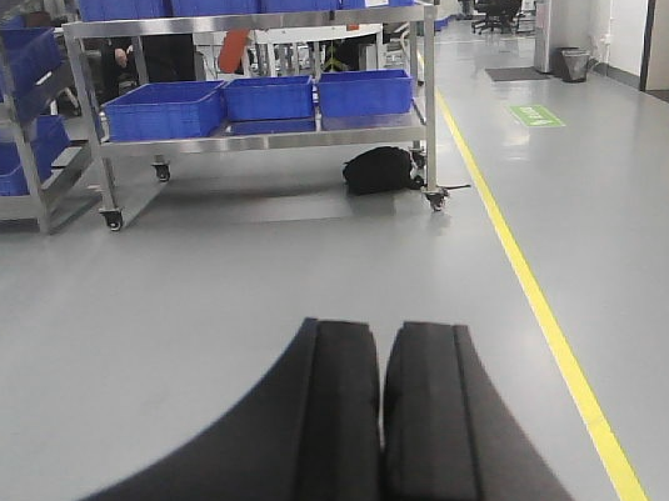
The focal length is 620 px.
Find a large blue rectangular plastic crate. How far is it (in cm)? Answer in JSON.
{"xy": [184, 109], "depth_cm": 256.2}
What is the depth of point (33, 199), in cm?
258.7
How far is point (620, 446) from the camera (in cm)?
137.0
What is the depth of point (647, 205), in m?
2.686
